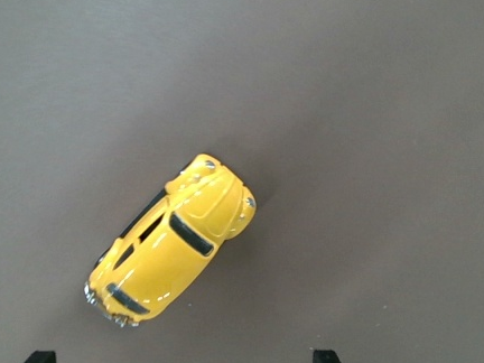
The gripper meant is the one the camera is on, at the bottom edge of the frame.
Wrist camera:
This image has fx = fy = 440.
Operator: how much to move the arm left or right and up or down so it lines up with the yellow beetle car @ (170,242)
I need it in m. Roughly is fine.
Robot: Aiming the tool tip at the yellow beetle car @ (170,242) without moving forward requires 0.01 m to the left and 0.03 m up.
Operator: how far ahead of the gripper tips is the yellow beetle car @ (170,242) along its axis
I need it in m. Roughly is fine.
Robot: The approach depth from the fingertips to the yellow beetle car @ (170,242) is about 0.06 m.
